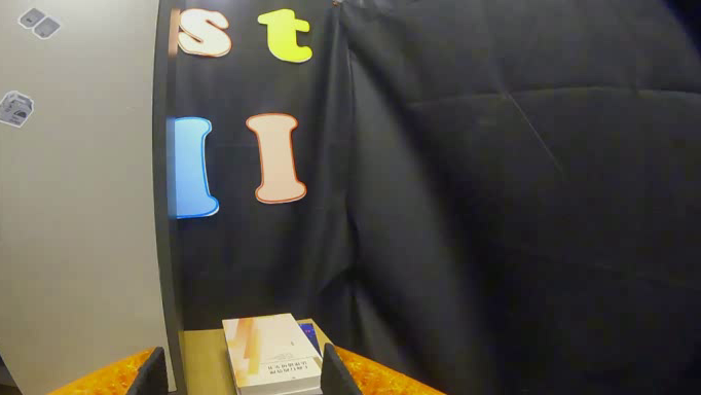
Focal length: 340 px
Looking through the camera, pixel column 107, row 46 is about 11.0 inches away.
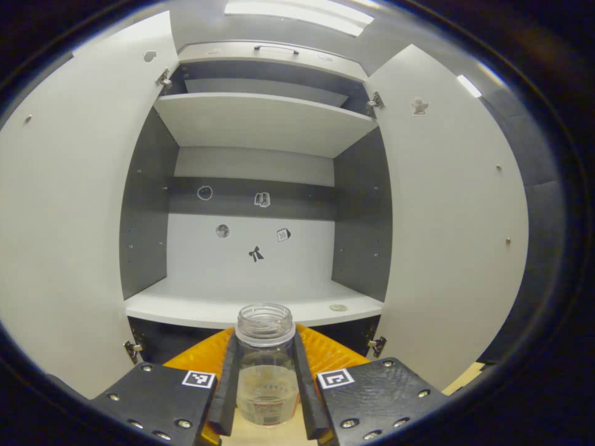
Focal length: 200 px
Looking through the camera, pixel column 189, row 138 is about 18.5 inches away.
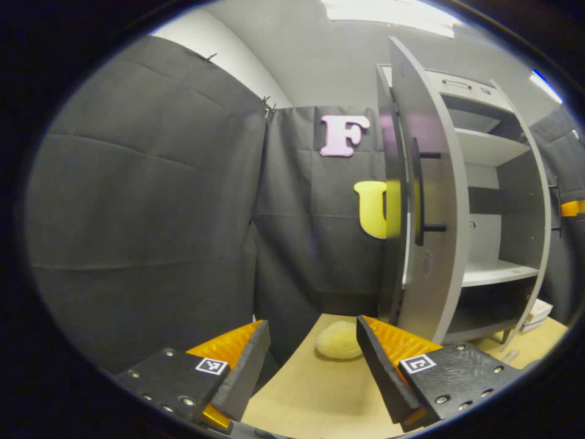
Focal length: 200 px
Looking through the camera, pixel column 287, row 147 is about 40.7 inches away.
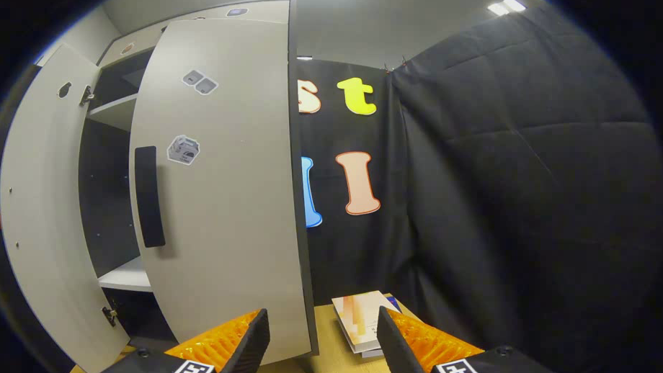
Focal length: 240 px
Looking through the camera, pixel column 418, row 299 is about 39.0 inches away.
